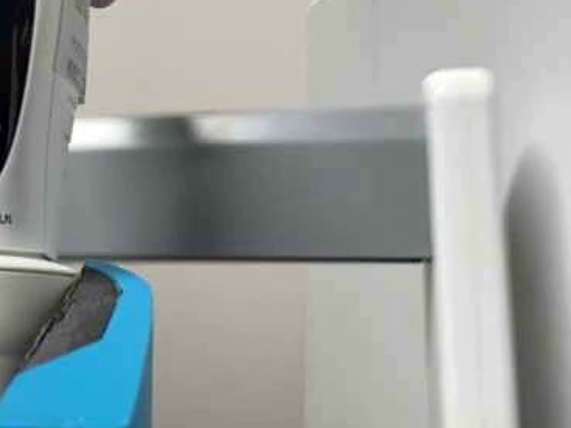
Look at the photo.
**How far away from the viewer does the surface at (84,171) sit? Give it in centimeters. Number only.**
22.8

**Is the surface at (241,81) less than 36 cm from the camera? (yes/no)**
No.

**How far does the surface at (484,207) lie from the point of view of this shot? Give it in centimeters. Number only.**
21.0

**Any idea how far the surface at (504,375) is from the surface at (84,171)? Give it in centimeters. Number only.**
14.6

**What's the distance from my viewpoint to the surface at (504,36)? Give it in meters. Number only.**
0.255

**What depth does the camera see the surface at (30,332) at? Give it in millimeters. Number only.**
117

